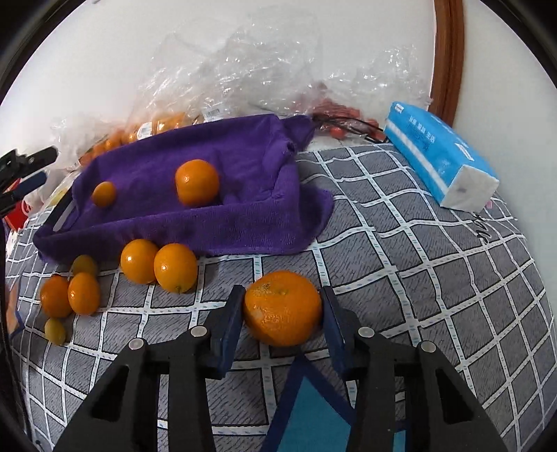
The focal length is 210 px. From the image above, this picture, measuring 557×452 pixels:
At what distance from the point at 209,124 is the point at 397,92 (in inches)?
13.10

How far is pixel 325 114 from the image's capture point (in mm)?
289

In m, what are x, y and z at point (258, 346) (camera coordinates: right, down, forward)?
(-0.014, 0.062, 0.110)

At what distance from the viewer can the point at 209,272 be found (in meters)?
0.144

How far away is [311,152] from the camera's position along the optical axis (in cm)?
25.0

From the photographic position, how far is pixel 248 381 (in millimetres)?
95

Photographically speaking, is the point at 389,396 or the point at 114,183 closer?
the point at 389,396

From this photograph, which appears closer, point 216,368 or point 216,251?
point 216,368

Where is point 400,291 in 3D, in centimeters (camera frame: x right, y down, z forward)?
(7.0, 3.3, 11.2)

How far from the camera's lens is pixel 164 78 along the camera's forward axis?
0.285 meters

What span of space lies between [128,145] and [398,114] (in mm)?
405

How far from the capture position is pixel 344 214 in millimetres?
163

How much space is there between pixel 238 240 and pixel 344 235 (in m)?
0.075

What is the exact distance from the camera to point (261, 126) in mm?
261

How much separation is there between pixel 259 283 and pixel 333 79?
1.328ft

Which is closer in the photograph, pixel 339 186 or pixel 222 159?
pixel 339 186

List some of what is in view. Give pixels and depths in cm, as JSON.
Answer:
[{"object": "small kumquat", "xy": [103, 193], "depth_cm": 18.7}, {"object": "large bumpy tangerine", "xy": [281, 309], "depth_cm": 9.5}, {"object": "grey checked blanket", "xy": [417, 278], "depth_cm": 12.3}, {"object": "purple cloth", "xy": [244, 156], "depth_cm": 24.6}, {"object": "blue tissue pack", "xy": [438, 156], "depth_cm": 16.1}]

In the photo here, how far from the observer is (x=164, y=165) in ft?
0.829
